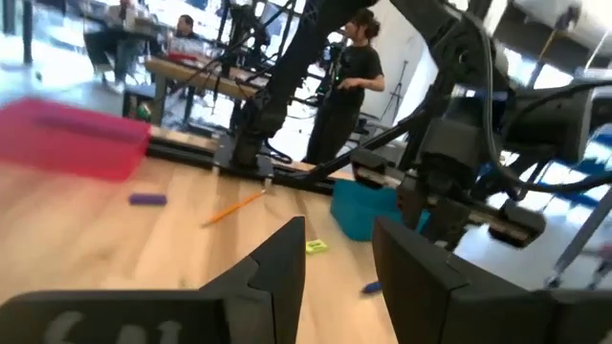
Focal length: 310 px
How far ahead of your fingertips is the blue eraser at [139, 199], counting only the way the gripper faces in mm? Roughly is fine.
310 mm
Sideways adjustment for the blue eraser at [139, 199] in mm? Roughly is fine.
258 mm left
